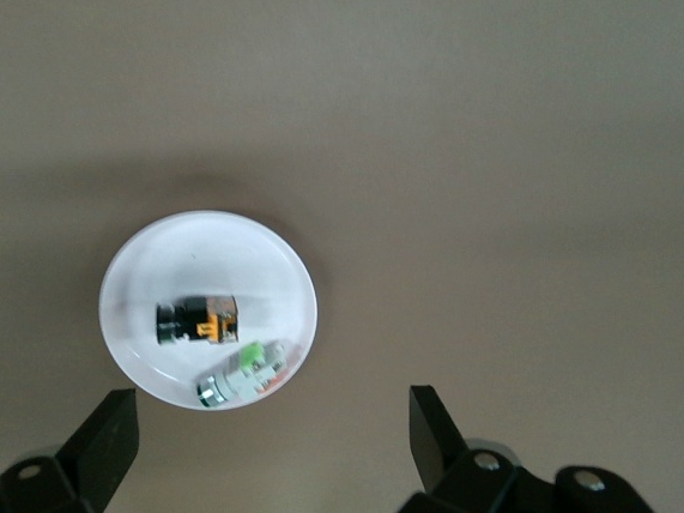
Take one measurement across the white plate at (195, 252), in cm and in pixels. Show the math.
True span ≈ 18.4 cm
Opposite edges: (103, 332), (311, 286)
Span in the image = √((311 − 103)² + (332 − 286)²) = 213 px
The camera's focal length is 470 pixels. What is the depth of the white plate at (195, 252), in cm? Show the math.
Depth = focal length × true span / span in the image = 470 × 18.4 / 213 = 40.6 cm
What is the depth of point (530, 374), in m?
0.462
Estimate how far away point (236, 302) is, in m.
0.415
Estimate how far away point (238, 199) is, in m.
0.396
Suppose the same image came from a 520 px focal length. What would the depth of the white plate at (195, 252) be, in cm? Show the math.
Depth = focal length × true span / span in the image = 520 × 18.4 / 213 = 44.9 cm
